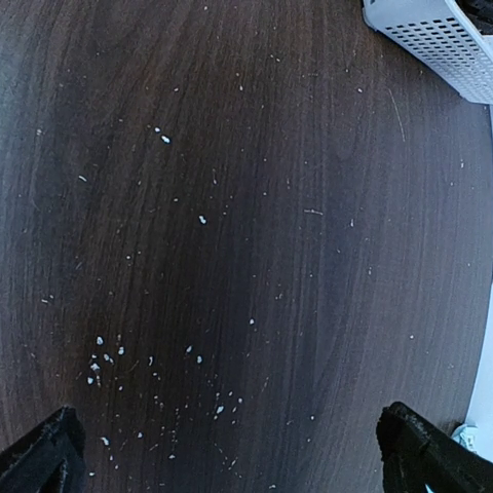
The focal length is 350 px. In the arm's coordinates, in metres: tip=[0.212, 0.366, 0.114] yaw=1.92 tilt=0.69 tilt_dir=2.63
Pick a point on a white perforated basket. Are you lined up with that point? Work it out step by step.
White perforated basket: at (481, 66)
Where the gripper would land if lowered straight down: (132, 348)
Gap right in the picture ≈ 0.347 m
Gap up in the picture ≈ 0.255 m
Picture right, in the arm's axes = (cos(yaw), sin(yaw)) = (cos(1.92), sin(1.92)) = (-0.342, 0.940)
Picture up, in the arm's axes = (-sin(yaw), cos(yaw)) = (-0.940, -0.342)
Move = gap right * picture right + gap up * picture up = 0.347 * (-0.342, 0.940) + 0.255 * (-0.940, -0.342) = (-0.358, 0.239) m
Goal = tip + move = (0.212, 0.366) + (-0.358, 0.239) = (-0.146, 0.605) m
Distance to move = sqrt((-0.358)^2 + 0.239^2) = 0.430 m
Lined up (within 0.02 m)? 0.430 >= 0.02, so no
